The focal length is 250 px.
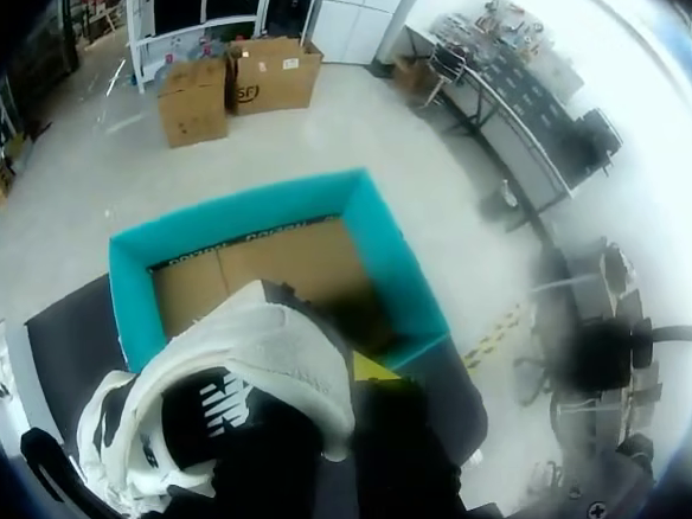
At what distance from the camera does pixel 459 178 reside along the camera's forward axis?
1956mm

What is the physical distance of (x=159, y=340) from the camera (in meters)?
0.303

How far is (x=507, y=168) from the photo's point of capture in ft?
7.125

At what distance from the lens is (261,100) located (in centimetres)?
146.4

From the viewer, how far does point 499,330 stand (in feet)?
4.974

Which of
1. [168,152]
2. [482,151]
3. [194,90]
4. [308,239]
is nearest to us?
[308,239]

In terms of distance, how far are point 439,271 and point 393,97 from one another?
1868 millimetres

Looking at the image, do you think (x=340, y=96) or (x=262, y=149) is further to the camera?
(x=340, y=96)

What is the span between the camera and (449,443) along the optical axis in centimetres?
40.3

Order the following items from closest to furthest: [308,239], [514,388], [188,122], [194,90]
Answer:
[308,239], [194,90], [188,122], [514,388]

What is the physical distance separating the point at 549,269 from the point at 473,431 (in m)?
2.377

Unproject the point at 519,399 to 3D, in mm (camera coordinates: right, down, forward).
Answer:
(1330, 1064, 1340)

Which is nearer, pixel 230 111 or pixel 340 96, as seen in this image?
pixel 230 111

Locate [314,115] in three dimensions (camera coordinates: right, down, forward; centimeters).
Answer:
(-24.2, -113.1, 172.3)

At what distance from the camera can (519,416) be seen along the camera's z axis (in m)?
1.287

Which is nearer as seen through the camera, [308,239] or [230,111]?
[308,239]

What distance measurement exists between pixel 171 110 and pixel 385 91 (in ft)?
6.738

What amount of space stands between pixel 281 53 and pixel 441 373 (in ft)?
6.247

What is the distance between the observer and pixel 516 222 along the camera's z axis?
1982mm

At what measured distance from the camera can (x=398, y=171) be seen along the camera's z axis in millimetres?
1752

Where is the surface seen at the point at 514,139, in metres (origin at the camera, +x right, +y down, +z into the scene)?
(1.758, -1.248, 1.940)

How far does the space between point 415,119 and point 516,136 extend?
1.100 meters

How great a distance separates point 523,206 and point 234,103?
2.844 m
